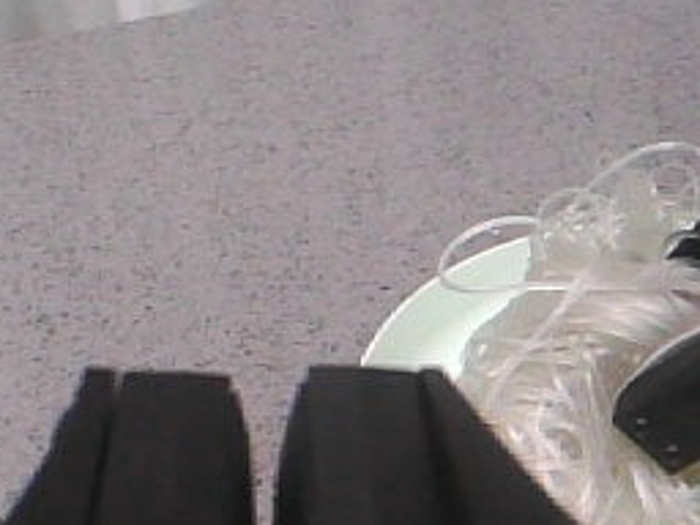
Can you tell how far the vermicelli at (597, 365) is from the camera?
34.0cm
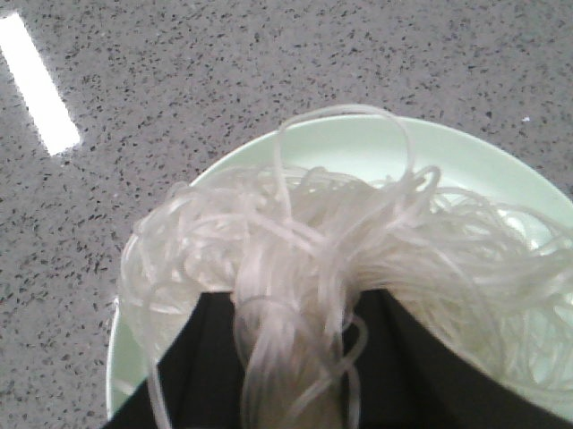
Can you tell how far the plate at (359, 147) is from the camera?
19.7cm
